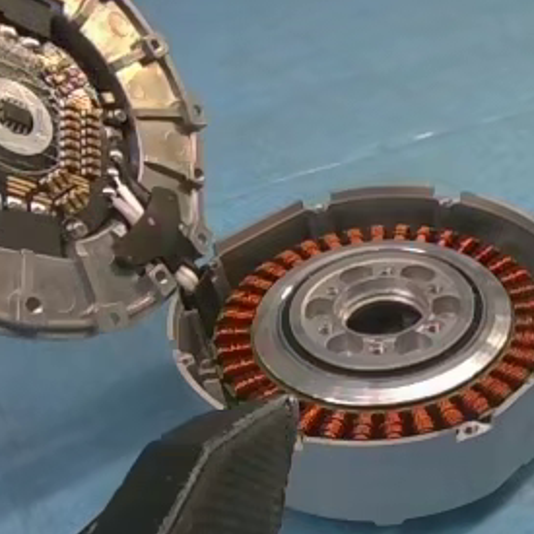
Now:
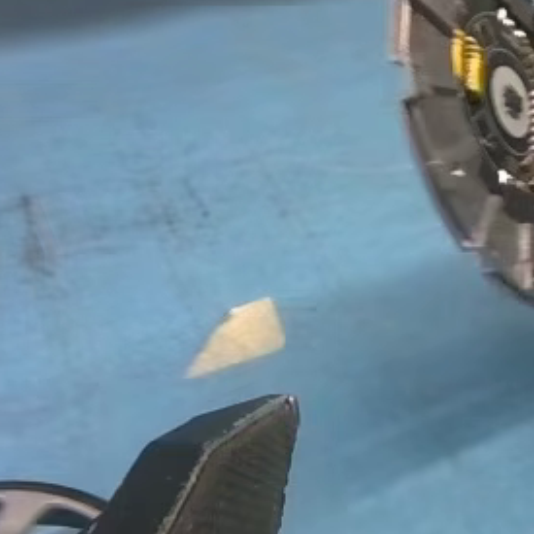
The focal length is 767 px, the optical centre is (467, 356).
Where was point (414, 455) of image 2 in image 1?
out of view
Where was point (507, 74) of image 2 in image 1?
[5, 87]
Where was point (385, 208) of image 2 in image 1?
hidden
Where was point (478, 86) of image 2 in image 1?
out of view
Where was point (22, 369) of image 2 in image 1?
out of view
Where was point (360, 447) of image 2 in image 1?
out of view
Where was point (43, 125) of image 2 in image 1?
out of view
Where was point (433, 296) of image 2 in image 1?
hidden
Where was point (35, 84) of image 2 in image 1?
out of view
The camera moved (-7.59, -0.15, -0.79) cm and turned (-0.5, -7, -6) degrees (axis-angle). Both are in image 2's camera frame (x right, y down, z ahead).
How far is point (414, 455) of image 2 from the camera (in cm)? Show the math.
In image 1: out of view, so can't triangulate
Depth: about 18.7 cm
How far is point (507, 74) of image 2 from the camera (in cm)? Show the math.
In image 1: (5, 87)
Lens distortion: too large to triangulate
Depth: about 16.7 cm
